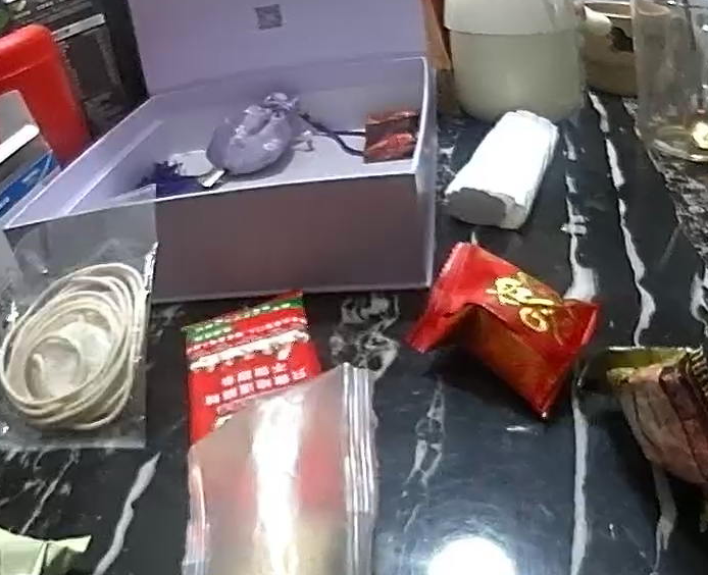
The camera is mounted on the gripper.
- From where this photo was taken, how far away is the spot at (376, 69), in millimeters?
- The depth is 451 mm.
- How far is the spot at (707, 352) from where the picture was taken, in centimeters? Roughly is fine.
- The spot at (707, 352) sits about 15 cm away.
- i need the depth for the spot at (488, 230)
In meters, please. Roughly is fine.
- It's 0.33 m away.
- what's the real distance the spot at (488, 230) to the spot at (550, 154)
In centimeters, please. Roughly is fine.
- That's roughly 9 cm.
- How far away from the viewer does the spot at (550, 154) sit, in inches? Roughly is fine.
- Somewhere near 15 in.
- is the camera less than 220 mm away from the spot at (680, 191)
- No.
